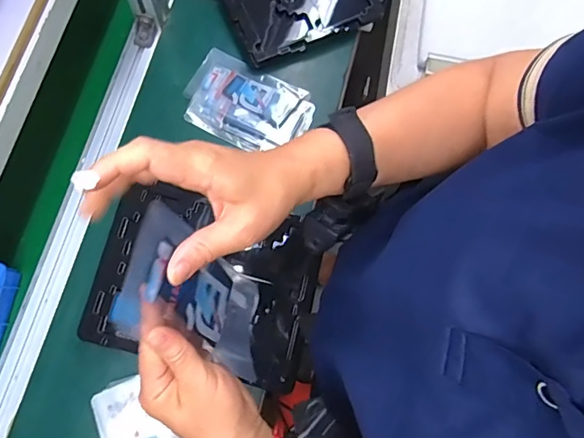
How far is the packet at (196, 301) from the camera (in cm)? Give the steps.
Opposite edges: (110, 321), (256, 374)
Real size ~ 12.7 cm
Size in pixels = sqrt((256 - 110)**2 + (374 - 321)**2) = 155 px
Focal length ~ 470 px
Distance = focal length * real size / size in pixels = 470 * 12.7 / 155 = 38.5 cm
